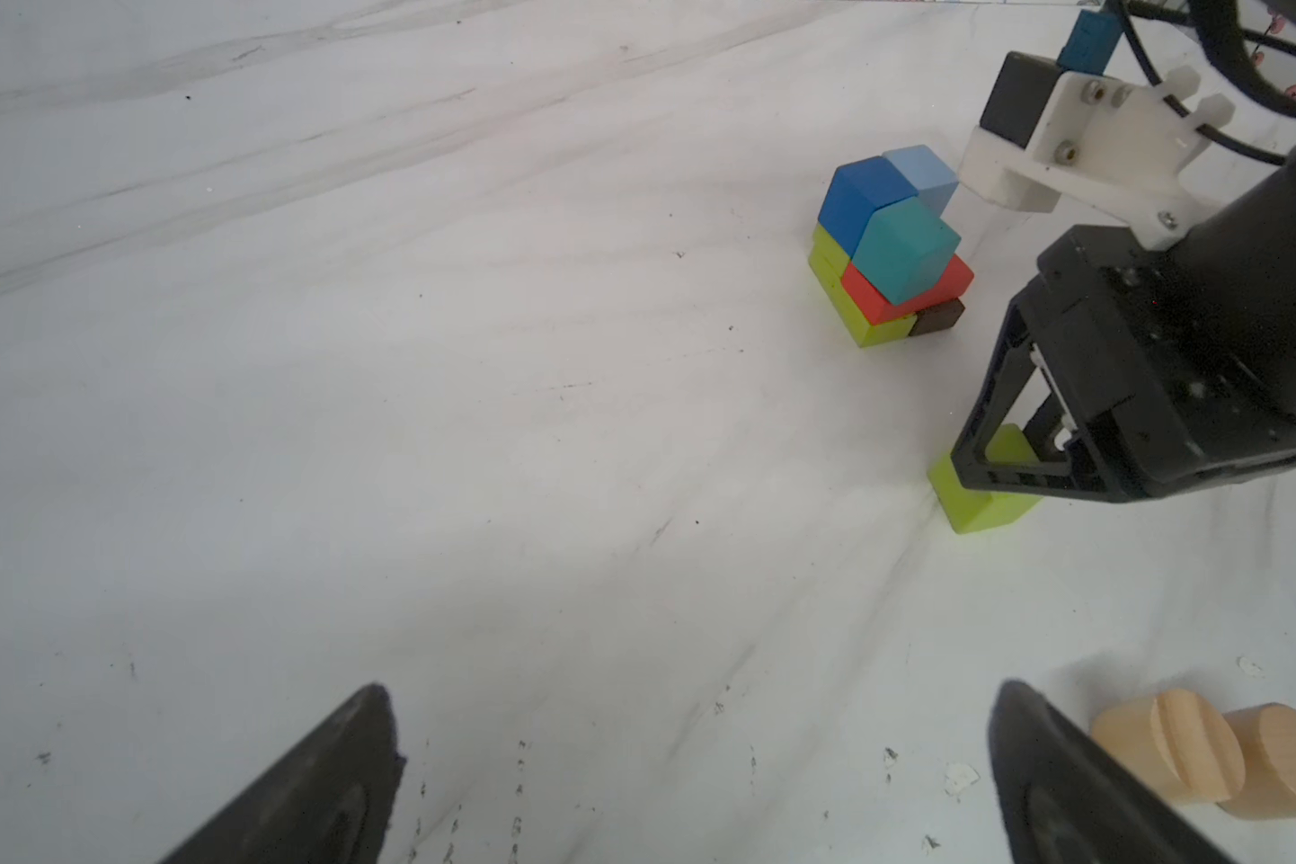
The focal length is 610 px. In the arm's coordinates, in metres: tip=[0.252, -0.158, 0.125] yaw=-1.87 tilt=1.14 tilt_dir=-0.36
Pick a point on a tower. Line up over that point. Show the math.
Tower: pixel (891, 252)
Where the gripper would land: (632, 803)
Gap right in the picture ≈ 0.102 m
Gap up in the picture ≈ 0.193 m
Picture right, in the arm's axes = (cos(yaw), sin(yaw)) = (cos(-1.87), sin(-1.87)) = (-0.295, -0.956)
Picture up, in the arm's axes = (-sin(yaw), cos(yaw)) = (0.956, -0.295)
Move = gap right * picture right + gap up * picture up = 0.102 * (-0.295, -0.956) + 0.193 * (0.956, -0.295) = (0.154, -0.154) m
New position = tip + move = (0.252, -0.158) + (0.154, -0.154) = (0.406, -0.312) m
Length of the move = sqrt(0.154^2 + (-0.154)^2) = 0.218 m
Lined up before moving (within 0.02 m)? 0.218 >= 0.02, so no
